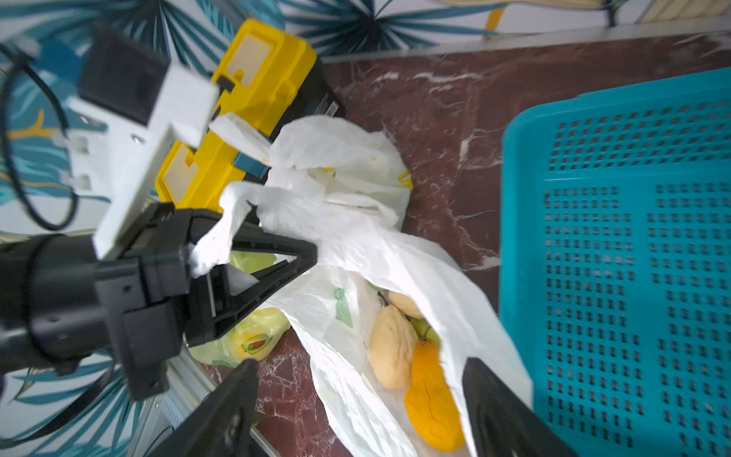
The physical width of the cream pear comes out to 4.6 centimetres.
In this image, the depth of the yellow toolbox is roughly 39.0 centimetres.
